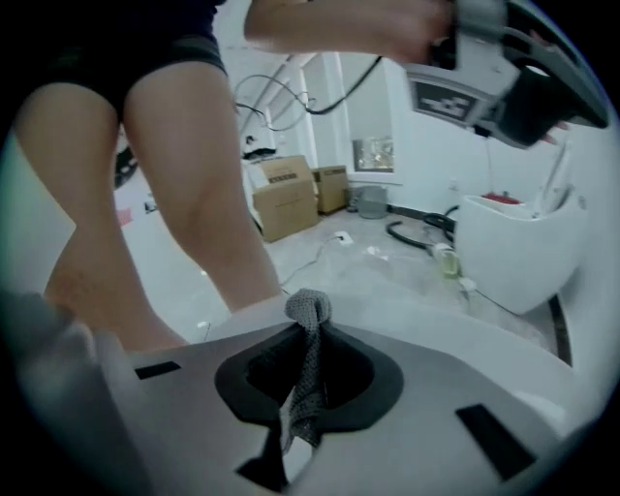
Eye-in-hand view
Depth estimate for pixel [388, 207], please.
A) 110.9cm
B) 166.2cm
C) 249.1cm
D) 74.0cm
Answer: B)
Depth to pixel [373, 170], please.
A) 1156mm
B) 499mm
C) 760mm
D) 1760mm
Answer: D)
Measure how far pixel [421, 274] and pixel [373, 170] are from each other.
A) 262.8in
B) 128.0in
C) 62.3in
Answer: C)
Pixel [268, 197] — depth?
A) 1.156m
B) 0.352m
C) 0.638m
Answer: A)
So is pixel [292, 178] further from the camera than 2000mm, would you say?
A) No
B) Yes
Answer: A)
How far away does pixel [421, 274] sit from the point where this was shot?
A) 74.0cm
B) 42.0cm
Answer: A)
